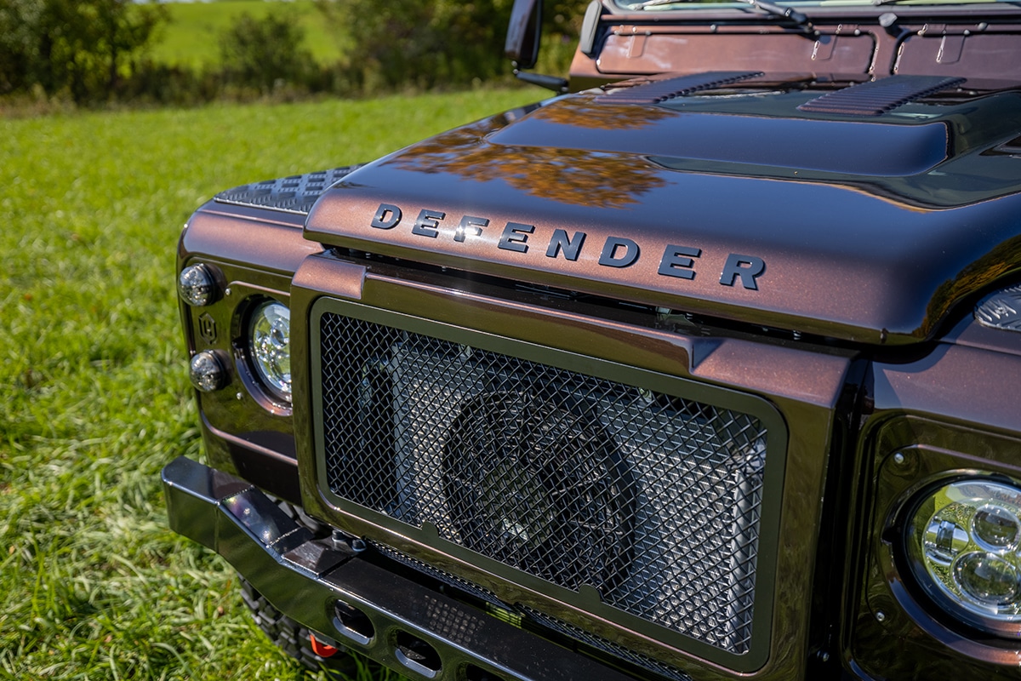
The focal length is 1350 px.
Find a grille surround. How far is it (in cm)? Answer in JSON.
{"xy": [537, 584], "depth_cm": 195.6}
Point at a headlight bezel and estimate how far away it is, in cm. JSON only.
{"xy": [252, 352], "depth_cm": 239.3}
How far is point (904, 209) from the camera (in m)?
1.800
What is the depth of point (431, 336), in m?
1.967
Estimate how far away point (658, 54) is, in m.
2.795
